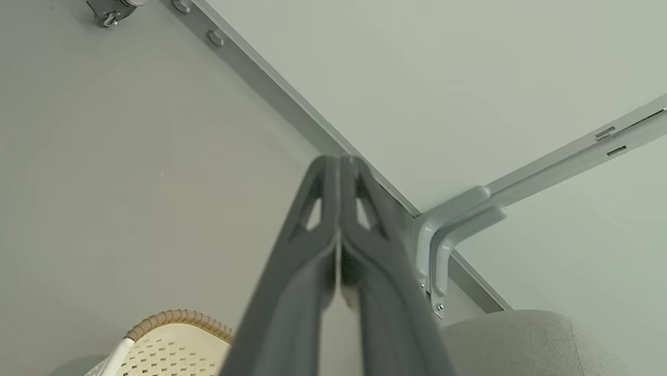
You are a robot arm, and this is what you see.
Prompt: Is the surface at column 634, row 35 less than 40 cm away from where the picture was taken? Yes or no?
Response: no

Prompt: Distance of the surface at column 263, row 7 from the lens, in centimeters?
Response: The surface at column 263, row 7 sits about 77.7 cm away.

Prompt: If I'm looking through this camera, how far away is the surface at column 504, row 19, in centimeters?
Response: Depth: 73.7 cm.

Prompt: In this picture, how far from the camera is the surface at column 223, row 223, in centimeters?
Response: I'd estimate 71.4 cm.

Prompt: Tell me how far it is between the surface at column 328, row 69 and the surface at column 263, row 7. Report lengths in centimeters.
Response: Roughly 15.9 cm in a straight line.

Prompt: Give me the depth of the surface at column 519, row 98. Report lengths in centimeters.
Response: Estimated at 82.8 cm.

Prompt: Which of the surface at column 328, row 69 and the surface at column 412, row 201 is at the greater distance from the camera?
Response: The farther one is the surface at column 412, row 201.

